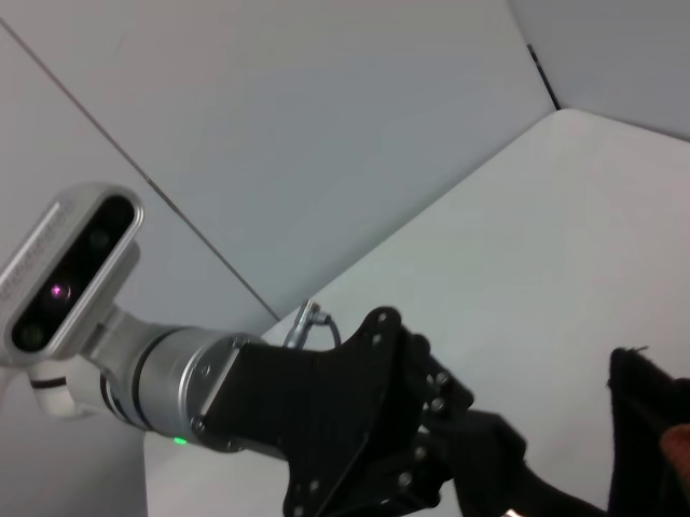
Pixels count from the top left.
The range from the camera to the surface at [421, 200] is 30 in.
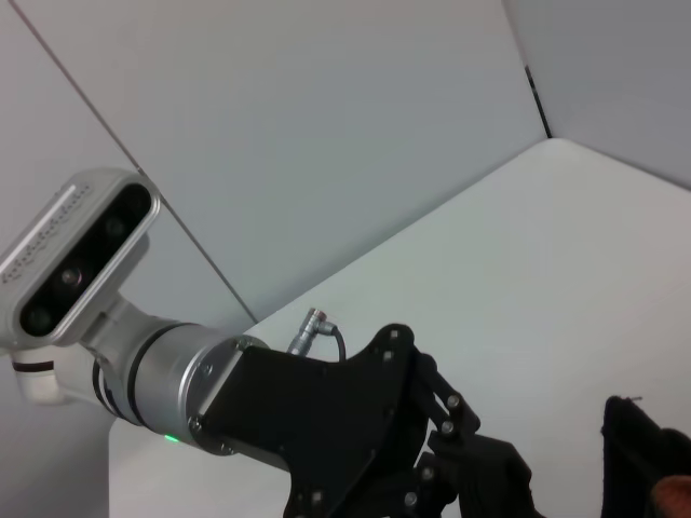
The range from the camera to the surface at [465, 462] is 7 in.
